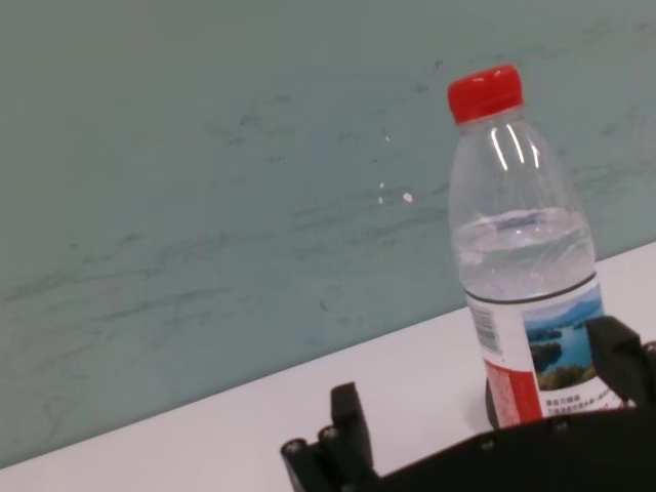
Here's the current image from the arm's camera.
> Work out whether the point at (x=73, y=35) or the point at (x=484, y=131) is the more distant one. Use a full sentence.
Comparing how far the point at (x=73, y=35) and the point at (x=484, y=131) are from the camera, the farther is the point at (x=73, y=35).
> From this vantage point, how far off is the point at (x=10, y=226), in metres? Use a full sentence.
The distance from the camera to the point at (x=10, y=226) is 0.511 metres.
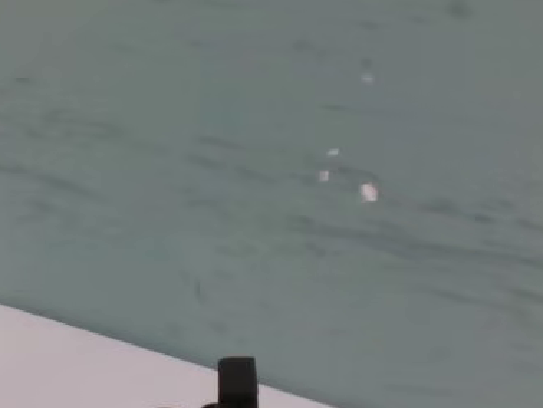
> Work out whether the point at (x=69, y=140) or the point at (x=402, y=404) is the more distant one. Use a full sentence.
Comparing how far the point at (x=69, y=140) and the point at (x=402, y=404) are from the camera, the farther is the point at (x=69, y=140).
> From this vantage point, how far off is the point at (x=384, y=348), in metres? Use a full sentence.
The distance from the camera to the point at (x=384, y=348) is 0.467 metres.
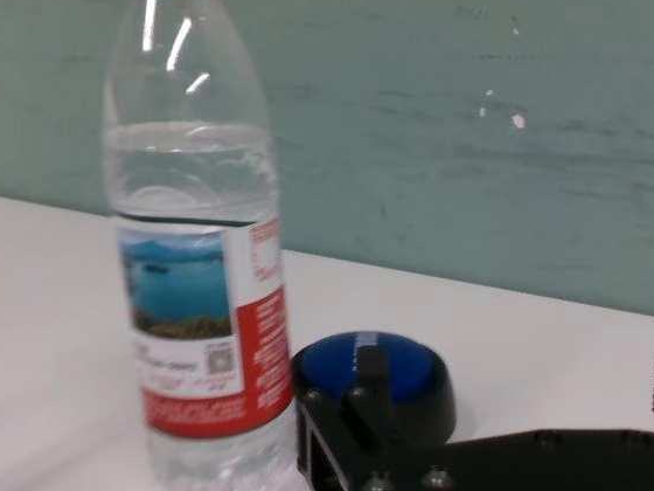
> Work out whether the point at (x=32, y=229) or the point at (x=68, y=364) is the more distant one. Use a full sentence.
Comparing how far the point at (x=32, y=229) and the point at (x=68, y=364) are from the camera, the farther is the point at (x=32, y=229).
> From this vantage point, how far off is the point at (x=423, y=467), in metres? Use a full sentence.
The distance from the camera to the point at (x=423, y=467) is 0.112 metres.
